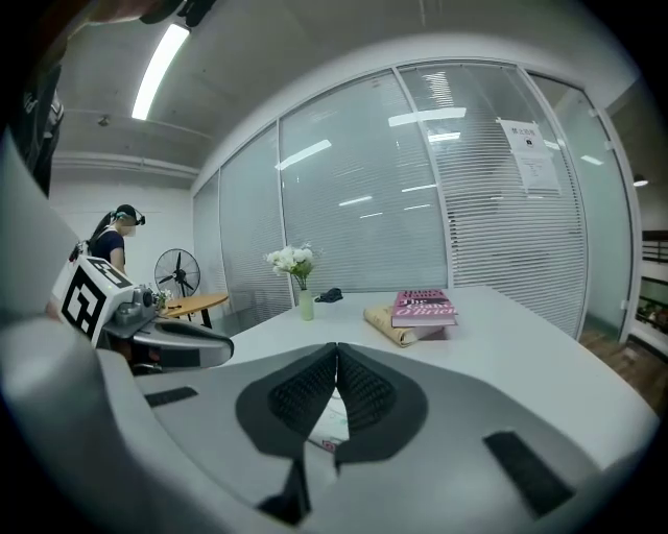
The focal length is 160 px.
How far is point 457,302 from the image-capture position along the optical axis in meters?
0.539

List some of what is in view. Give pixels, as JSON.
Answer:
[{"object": "fan", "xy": [177, 273]}, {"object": "pack", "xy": [328, 429]}, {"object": "person", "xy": [111, 245]}]

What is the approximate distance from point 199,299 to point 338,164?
1.771 meters

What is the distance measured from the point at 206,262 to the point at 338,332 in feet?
8.314

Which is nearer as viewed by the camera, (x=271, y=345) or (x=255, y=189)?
(x=271, y=345)

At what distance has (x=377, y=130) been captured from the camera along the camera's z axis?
0.823m

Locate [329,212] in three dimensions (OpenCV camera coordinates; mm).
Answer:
(-52, -372, 1034)

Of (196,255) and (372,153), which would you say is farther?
(196,255)

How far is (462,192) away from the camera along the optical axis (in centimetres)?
67.9

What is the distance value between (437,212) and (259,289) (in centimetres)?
157.7

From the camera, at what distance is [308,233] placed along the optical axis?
3.686ft

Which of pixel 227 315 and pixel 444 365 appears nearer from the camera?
pixel 444 365

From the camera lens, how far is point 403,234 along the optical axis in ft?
2.788

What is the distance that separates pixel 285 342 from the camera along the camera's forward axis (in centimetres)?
45.1

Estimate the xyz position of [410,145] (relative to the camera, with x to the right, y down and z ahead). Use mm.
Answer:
(442, -731, 756)

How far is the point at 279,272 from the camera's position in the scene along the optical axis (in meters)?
0.543

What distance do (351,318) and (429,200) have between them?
75.1cm

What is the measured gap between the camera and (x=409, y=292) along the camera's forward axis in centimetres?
55.2
